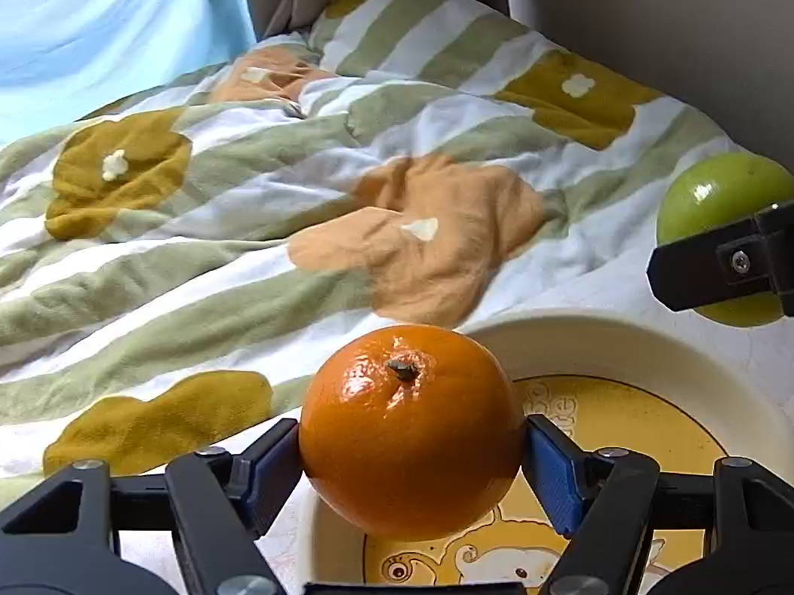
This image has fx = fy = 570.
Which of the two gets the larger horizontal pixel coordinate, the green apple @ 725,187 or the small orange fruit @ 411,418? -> the green apple
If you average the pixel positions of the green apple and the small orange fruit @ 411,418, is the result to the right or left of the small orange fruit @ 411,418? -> right
